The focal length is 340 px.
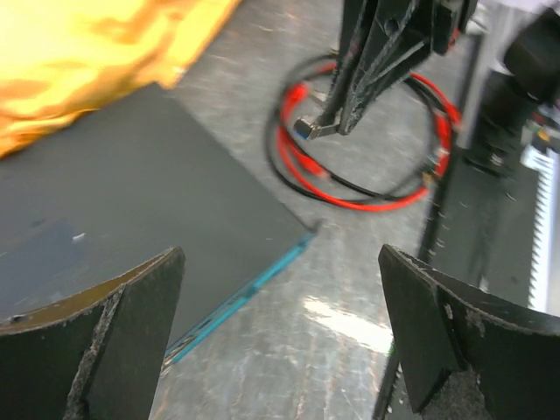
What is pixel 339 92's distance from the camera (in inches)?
8.97

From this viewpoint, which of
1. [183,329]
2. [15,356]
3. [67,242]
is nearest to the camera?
[15,356]

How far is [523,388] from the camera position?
61 mm

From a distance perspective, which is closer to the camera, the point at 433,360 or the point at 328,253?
the point at 433,360

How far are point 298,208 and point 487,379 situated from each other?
13.50 inches

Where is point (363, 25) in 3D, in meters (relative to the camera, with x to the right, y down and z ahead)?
(0.046, -0.108, 0.197)

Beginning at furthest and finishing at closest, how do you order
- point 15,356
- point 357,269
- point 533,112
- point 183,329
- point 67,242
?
point 533,112 > point 357,269 > point 67,242 > point 183,329 > point 15,356

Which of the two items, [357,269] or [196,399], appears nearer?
[196,399]

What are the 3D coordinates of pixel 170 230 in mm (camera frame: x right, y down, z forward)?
(-114, 19, 340)

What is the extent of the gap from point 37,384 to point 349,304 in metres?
0.326

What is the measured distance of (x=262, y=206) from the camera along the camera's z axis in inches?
14.13

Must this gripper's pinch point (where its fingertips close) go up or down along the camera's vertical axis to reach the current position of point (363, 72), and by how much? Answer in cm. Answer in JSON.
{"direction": "up", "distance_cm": 10.4}

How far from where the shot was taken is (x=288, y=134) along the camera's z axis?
1.464 ft

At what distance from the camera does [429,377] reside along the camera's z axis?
97mm

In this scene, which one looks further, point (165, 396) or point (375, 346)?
point (375, 346)

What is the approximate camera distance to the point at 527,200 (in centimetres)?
43.0

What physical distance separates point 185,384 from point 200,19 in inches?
19.47

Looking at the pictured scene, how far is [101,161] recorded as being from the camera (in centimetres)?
37.3

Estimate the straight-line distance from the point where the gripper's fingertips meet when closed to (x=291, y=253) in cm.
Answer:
19.8

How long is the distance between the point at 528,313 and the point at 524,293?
369 mm

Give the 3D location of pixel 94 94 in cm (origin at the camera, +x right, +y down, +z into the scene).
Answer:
(-21.9, -13.6, 39.2)

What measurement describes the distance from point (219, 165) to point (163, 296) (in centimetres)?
27.0

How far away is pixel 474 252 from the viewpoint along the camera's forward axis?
394 mm

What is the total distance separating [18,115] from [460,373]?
454 mm

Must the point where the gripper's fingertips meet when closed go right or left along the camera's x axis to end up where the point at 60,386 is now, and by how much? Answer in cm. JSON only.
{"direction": "left", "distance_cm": 4.3}

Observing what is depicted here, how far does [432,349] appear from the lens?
0.310 ft

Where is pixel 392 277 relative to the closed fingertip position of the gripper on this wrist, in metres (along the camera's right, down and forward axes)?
(0.042, 0.006, -0.021)
